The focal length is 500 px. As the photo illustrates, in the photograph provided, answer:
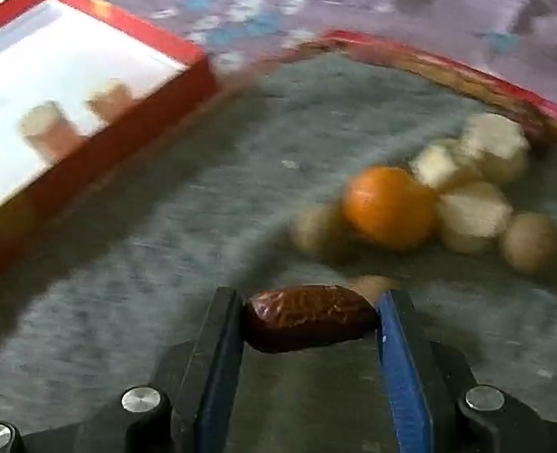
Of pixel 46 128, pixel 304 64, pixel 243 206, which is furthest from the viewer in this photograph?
pixel 304 64

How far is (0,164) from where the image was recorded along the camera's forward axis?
0.873ft

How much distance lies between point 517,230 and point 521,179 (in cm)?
4.3

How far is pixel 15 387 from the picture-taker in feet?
0.582

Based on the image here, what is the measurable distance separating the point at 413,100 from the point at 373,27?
7.5cm

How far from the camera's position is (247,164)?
0.767ft

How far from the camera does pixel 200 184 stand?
0.230m

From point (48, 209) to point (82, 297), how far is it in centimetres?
5.5

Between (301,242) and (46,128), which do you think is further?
(46,128)

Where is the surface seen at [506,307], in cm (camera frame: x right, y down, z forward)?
(8.3, 3.1, 17.1)

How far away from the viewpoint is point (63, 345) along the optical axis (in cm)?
18.6

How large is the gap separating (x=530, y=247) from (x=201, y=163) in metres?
0.152

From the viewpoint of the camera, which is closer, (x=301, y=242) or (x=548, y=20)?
(x=301, y=242)

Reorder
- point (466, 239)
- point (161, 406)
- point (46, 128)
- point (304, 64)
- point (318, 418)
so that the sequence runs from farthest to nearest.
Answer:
point (304, 64) > point (46, 128) > point (466, 239) > point (318, 418) > point (161, 406)

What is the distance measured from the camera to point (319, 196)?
21.3cm

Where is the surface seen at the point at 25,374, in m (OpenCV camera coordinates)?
(-0.103, 0.062, 0.181)

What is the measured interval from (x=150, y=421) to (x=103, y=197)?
0.581 feet

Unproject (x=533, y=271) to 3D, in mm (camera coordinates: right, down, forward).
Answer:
(92, 18, 165)

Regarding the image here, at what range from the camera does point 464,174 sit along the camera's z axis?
0.187m

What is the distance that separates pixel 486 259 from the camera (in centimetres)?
18.4

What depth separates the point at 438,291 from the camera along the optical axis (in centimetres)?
18.1

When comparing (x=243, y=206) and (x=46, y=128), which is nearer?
(x=243, y=206)

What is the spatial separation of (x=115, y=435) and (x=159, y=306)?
0.125 metres
